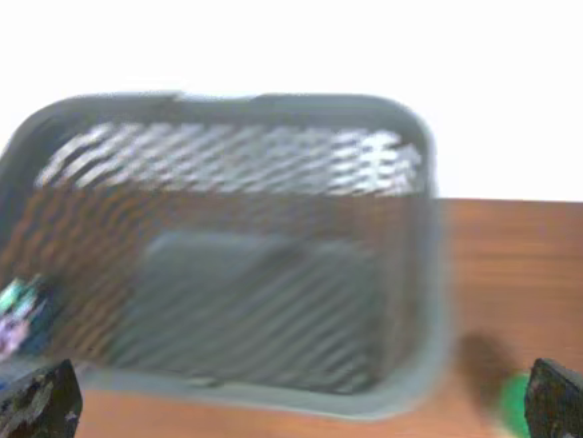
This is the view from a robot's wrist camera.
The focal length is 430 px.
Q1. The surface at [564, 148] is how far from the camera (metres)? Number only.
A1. 0.564

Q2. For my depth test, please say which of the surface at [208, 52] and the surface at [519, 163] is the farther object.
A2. surface at [519, 163]

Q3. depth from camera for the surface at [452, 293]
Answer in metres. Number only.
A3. 0.603

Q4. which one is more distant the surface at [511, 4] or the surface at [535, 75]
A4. surface at [535, 75]

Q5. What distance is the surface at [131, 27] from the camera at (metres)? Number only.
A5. 0.497

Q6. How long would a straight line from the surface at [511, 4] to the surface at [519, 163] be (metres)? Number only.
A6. 0.253

